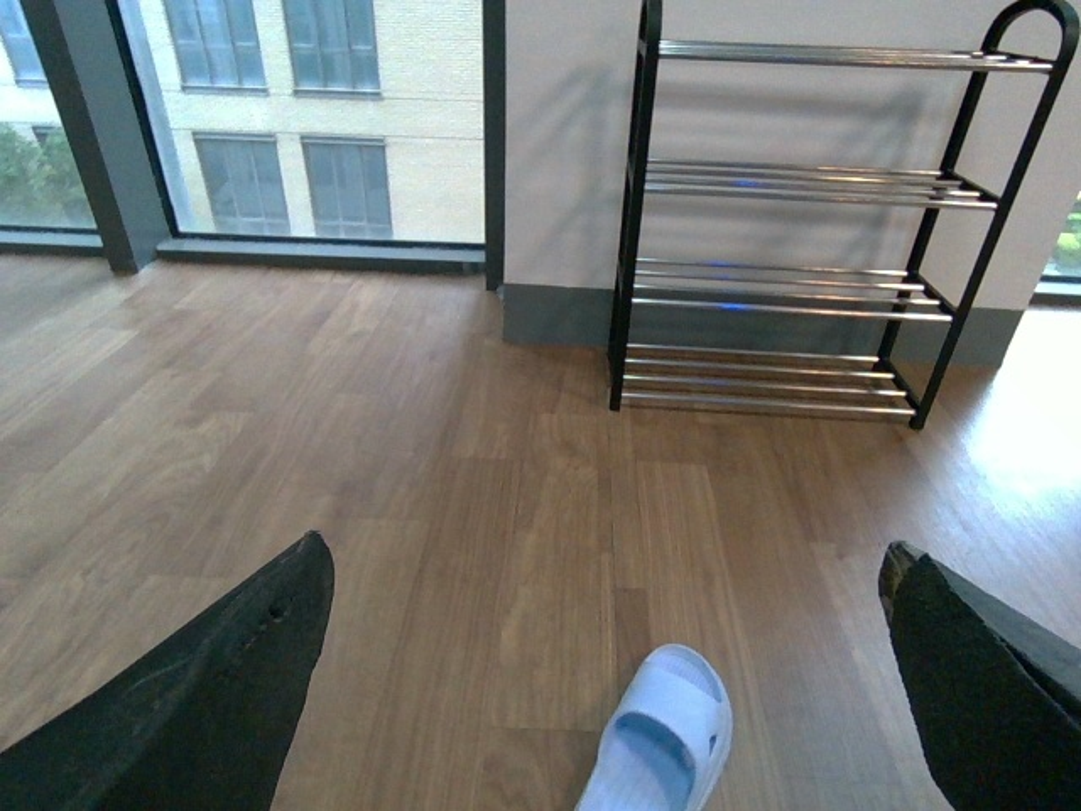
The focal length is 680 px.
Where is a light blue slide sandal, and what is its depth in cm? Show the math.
Location: (666, 742)
Opposite edges: (611, 721), (725, 761)
Size in pixels = sqrt((725 - 611)**2 + (761 - 721)**2) = 121 px
Real size ~ 9.2 cm
Depth = focal length * real size / size in pixels = 680 * 9.2 / 121 = 51.7 cm
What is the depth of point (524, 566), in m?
0.770
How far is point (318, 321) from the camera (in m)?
1.338
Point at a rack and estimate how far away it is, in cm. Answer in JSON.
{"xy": [816, 384], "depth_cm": 110.9}
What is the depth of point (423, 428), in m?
1.011
